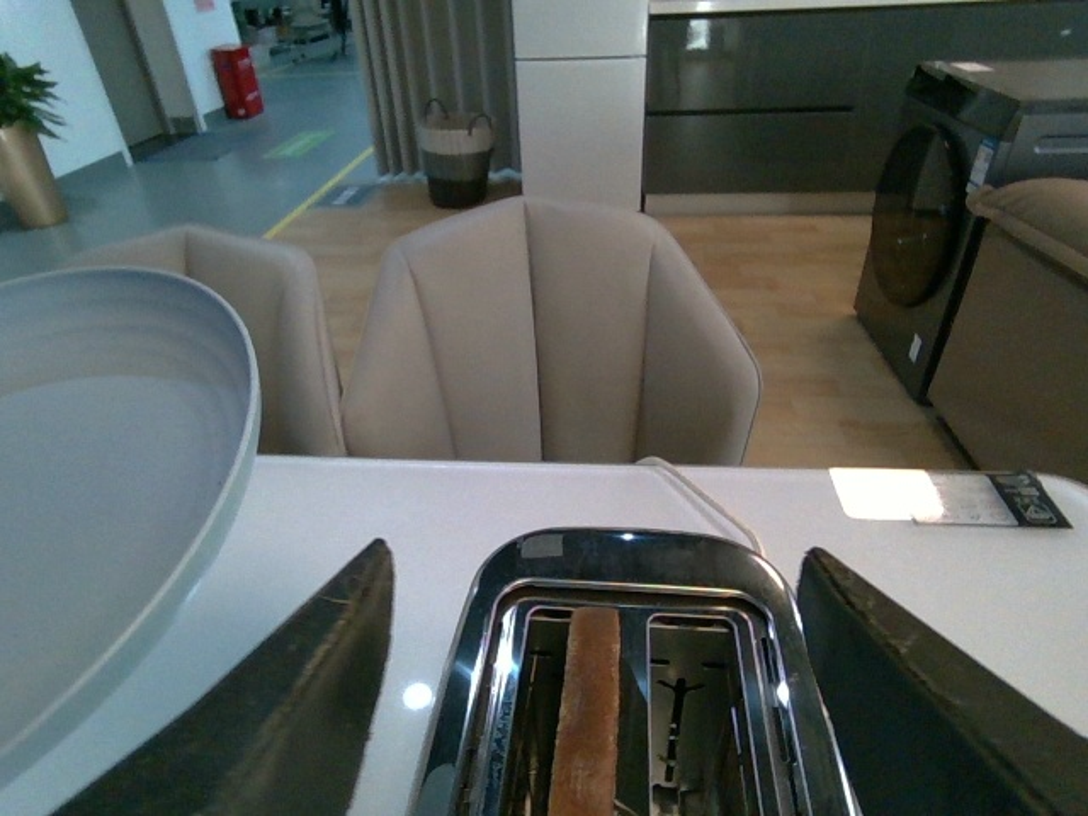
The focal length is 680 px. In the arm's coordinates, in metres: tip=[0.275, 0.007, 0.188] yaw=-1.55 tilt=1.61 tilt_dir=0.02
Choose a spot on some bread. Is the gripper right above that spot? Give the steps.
Bread: pixel (592, 713)
Spot straight below the gripper: below the picture
Error right in the picture ≈ 0.002 m
Error up in the picture ≈ 0.061 m
Picture right, in the arm's axes = (cos(yaw), sin(yaw)) = (cos(-1.55), sin(-1.55)) = (0.021, -1.000)
Picture up, in the arm's axes = (-sin(yaw), cos(yaw)) = (1.000, 0.021)
Move = error right · picture right + error up · picture up = 0.002 · (0.021, -1.000) + 0.061 · (1.000, 0.021) = (0.061, -0.001) m
Goal = tip + move = (0.275, 0.007) + (0.061, -0.001) = (0.336, 0.006) m
Distance to move = √(0.061² + (-0.001)²) = 0.061 m
Lined up (within 0.02 m)? 0.061 ≥ 0.02, so no
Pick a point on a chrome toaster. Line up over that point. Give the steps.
Chrome toaster: pixel (631, 568)
Spot straight below the gripper: below the picture
Error right in the picture ≈ 0.025 m
Error up in the picture ≈ 0.163 m
Picture right, in the arm's axes = (cos(yaw), sin(yaw)) = (cos(-1.55), sin(-1.55)) = (0.021, -1.000)
Picture up, in the arm's axes = (-sin(yaw), cos(yaw)) = (1.000, 0.021)
Move = error right · picture right + error up · picture up = 0.025 · (0.021, -1.000) + 0.163 · (1.000, 0.021) = (0.164, -0.022) m
Goal = tip + move = (0.275, 0.007) + (0.164, -0.022) = (0.439, -0.015) m
Distance to move = √(0.164² + (-0.022)²) = 0.165 m
Lined up before the move (within 0.02 m)? 0.165 ≥ 0.02, so no
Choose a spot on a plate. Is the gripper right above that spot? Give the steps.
Plate: pixel (102, 492)
Spot straight below the gripper: below the picture
Error right in the picture ≈ -0.148 m
Error up in the picture ≈ 0.095 m
Picture right, in the arm's axes = (cos(yaw), sin(yaw)) = (cos(-1.55), sin(-1.55)) = (0.021, -1.000)
Picture up, in the arm's axes = (-sin(yaw), cos(yaw)) = (1.000, 0.021)
Move = error right · picture right + error up · picture up = -0.148 · (0.021, -1.000) + 0.095 · (1.000, 0.021) = (0.092, 0.150) m
Goal = tip + move = (0.275, 0.007) + (0.092, 0.150) = (0.367, 0.157) m
Distance to move = √(0.092² + 0.150²) = 0.176 m
Lined up (within 0.02 m)? 0.176 ≥ 0.02, so no
